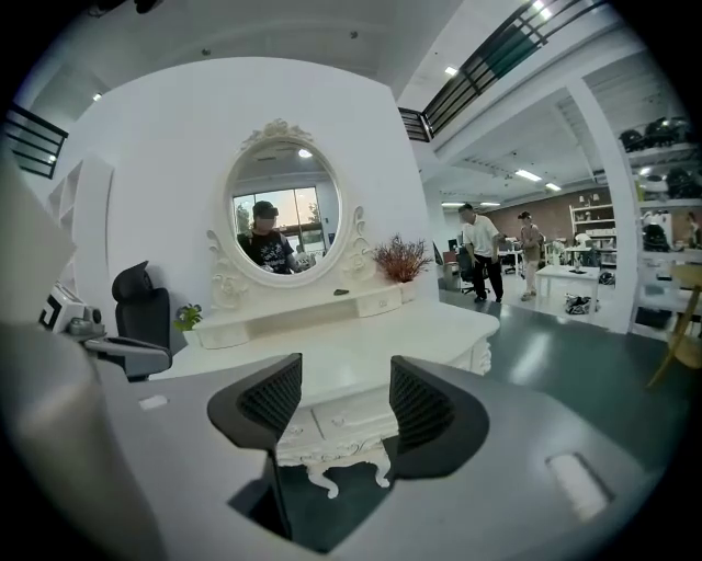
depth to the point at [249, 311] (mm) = 512
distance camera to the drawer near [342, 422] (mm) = 262
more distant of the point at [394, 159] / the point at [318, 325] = point at [394, 159]
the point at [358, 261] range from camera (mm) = 640
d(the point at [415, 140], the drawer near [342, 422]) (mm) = 3498
